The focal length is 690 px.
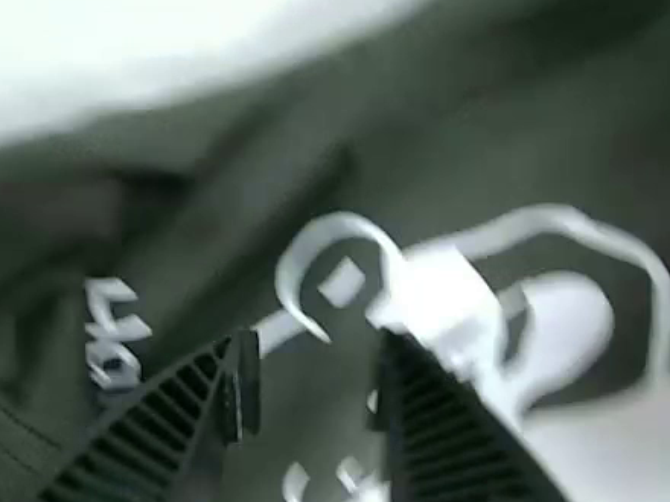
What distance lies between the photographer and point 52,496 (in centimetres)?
8.7

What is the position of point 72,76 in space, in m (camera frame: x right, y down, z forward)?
(-0.065, -0.043, 0.168)

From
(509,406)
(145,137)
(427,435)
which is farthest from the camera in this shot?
(509,406)

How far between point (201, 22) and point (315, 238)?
0.196ft

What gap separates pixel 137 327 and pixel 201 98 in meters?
0.06

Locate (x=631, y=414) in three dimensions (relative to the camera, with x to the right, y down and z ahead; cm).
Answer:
(9.3, 5.2, 22.5)

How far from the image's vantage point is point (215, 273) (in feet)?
0.56

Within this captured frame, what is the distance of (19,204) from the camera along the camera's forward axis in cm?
15.7

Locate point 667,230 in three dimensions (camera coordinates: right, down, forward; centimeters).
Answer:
(8.0, -0.5, 17.2)

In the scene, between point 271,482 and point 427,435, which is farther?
point 271,482

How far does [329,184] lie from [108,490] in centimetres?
9.2

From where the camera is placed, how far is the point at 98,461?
94 mm

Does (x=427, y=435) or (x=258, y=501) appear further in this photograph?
(x=258, y=501)

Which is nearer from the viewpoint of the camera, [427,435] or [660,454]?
[427,435]

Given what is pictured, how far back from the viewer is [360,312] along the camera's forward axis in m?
0.16

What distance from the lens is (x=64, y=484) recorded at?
90 millimetres

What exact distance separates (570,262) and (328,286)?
0.200 feet

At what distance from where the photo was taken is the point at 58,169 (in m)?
0.15

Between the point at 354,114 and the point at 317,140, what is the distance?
0.01 m

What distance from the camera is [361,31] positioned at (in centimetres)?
16.8

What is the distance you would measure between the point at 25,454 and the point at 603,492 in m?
0.18

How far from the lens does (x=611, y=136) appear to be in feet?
0.53

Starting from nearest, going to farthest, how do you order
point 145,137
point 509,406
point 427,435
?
1. point 427,435
2. point 145,137
3. point 509,406
